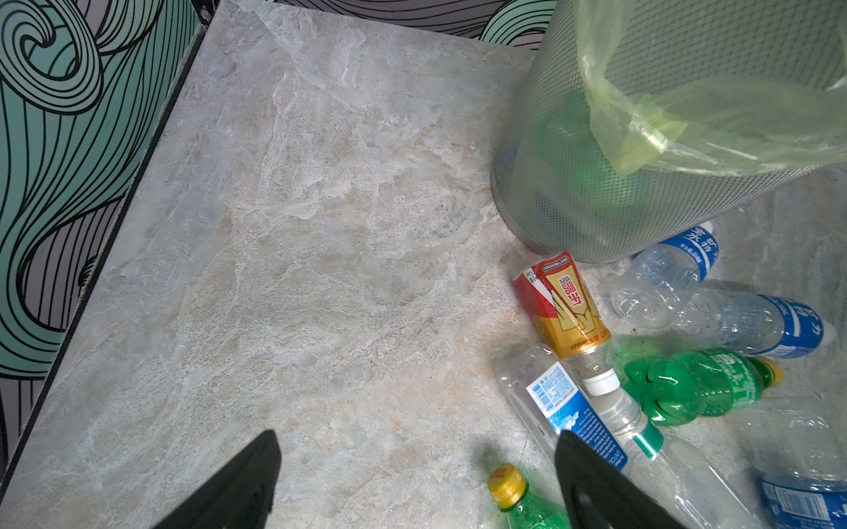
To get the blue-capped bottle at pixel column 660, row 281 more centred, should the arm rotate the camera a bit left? no
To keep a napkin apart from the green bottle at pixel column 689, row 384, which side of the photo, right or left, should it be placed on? left
